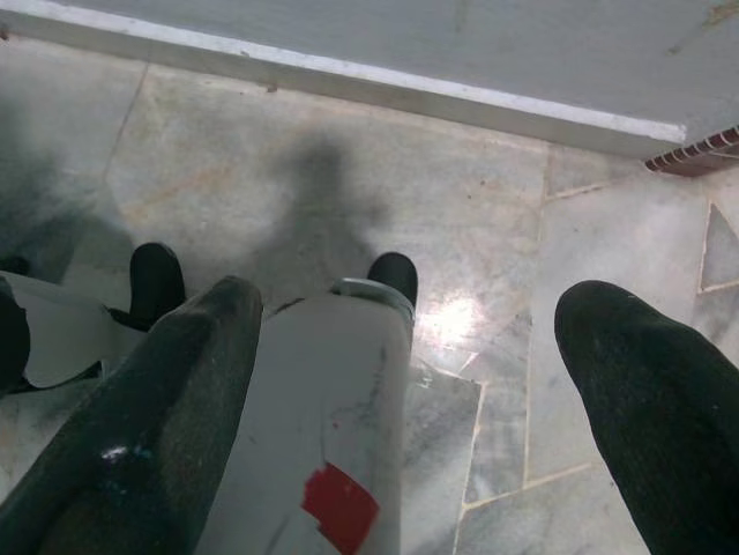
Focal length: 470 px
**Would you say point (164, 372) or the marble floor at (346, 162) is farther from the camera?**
the marble floor at (346, 162)

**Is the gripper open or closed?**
Open

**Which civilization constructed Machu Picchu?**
The Inca civilization constructed Machu Picchu.

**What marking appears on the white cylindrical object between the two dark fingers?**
A red patch

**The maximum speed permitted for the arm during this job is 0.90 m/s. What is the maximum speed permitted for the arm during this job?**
0.90 m/s

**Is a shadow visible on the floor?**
Yes, a dark shadow is visible on the floor.

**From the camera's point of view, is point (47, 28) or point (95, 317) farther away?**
point (47, 28)

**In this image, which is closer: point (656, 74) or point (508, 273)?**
point (656, 74)

